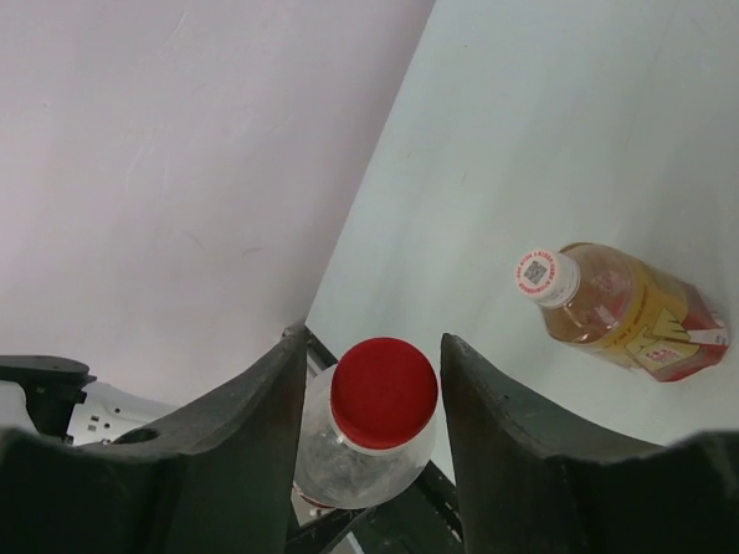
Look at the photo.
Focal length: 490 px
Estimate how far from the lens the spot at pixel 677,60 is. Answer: 423 mm
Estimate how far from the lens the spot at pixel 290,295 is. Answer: 891 mm
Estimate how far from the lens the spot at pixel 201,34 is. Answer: 693 mm
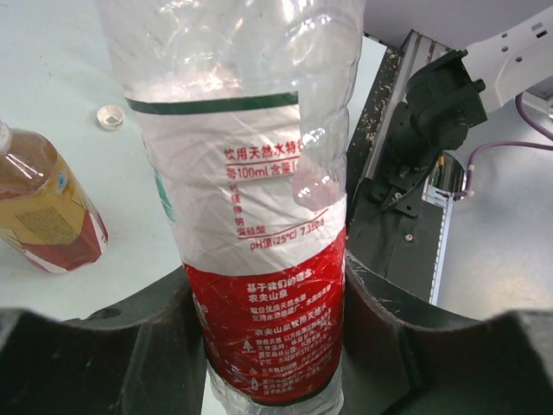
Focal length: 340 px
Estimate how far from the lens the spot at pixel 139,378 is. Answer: 61 mm
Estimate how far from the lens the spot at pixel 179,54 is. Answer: 64 mm
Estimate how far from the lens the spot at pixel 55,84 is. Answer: 427 mm
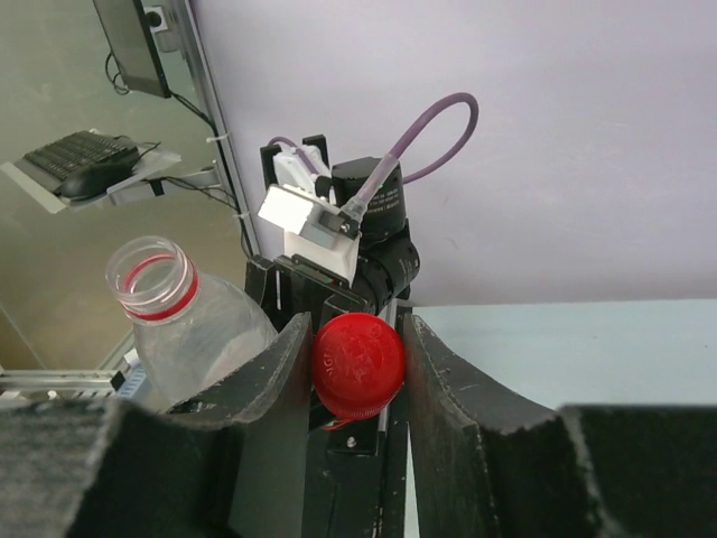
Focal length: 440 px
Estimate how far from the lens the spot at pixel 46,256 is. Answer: 1213 mm
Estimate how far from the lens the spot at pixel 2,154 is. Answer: 1023 mm
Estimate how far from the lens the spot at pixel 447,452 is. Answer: 73 mm
